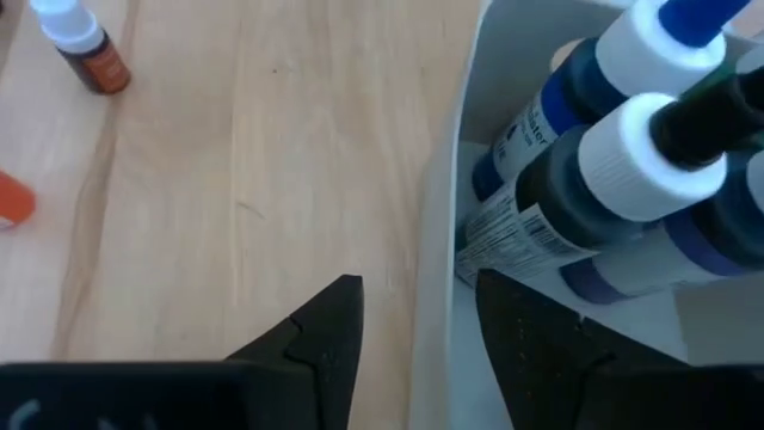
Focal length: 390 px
- From the camera's spot, on which side of the blue bottle @ (659, 49) should I tell someone to look for the small orange bottle @ (17, 196), left or right?
- left
- With respect to the small orange bottle @ (17, 196), does a rightward slide of the gripper in the camera image move it away from it or toward it?
- away from it
- If the gripper ignored the item closer to the image's top edge, which of the small orange bottle @ (17, 196) or the blue bottle @ (659, 49) would it pick?
- the small orange bottle
- Hand placement for shoving the blue bottle @ (659, 49) toward the gripper: right or left side of it, from the camera's view?
- right
